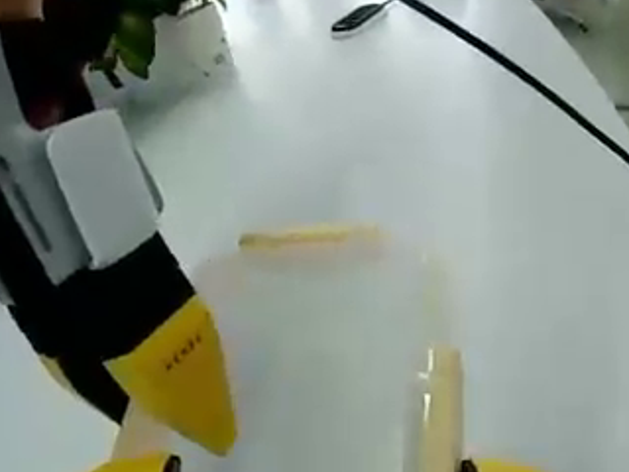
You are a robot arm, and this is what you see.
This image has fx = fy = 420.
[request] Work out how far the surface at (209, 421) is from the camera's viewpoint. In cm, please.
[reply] The surface at (209, 421) sits about 10.6 centimetres away.
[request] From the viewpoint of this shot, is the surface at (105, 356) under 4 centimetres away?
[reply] No
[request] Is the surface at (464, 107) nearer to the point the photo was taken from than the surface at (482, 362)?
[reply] No
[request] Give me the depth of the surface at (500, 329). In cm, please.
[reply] Looks like 19.5 centimetres.
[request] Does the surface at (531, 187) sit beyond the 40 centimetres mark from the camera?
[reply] No
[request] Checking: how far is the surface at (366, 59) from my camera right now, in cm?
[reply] That's 47.6 centimetres.
